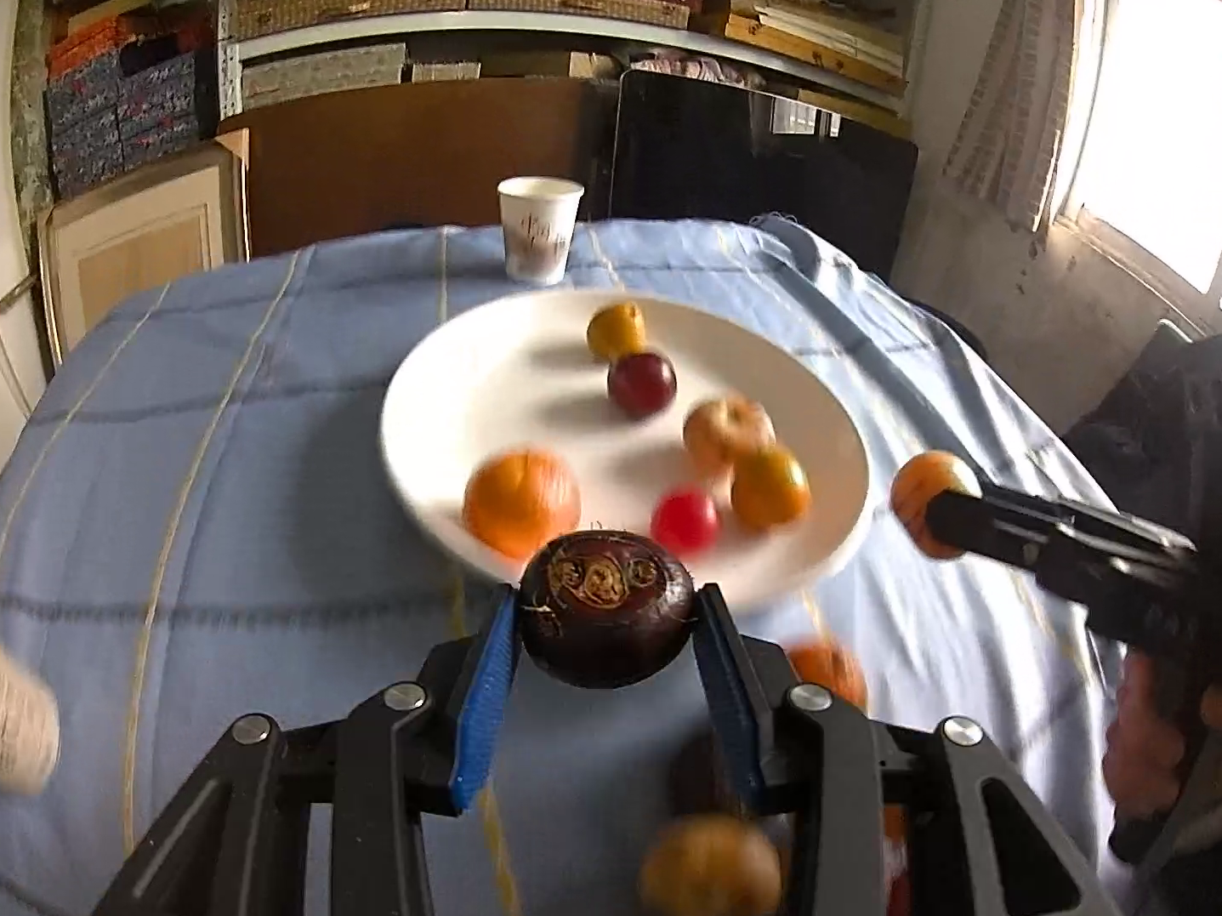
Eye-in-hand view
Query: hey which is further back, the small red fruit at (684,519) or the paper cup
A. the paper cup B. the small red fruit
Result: A
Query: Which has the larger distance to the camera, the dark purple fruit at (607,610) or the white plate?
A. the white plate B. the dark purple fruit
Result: A
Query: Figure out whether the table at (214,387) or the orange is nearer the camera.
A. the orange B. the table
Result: A
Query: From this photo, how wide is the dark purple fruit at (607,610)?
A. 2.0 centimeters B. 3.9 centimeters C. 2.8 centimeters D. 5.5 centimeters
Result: B
